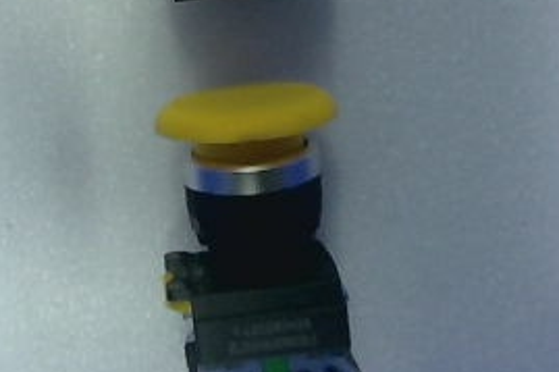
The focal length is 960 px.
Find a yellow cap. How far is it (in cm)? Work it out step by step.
Position in the image: (242, 115)
Opposite edges: (156, 124), (336, 104)
Span in pixels = sqrt((336 - 156)^2 + (124 - 104)^2) = 181 px
Actual span ≈ 3.4 cm
Depth = focal length * actual span / span in pixels = 960 * 3.4 / 181 = 18.0 cm
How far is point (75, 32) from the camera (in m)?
0.208
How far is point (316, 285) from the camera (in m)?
0.180
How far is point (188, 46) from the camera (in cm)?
20.8
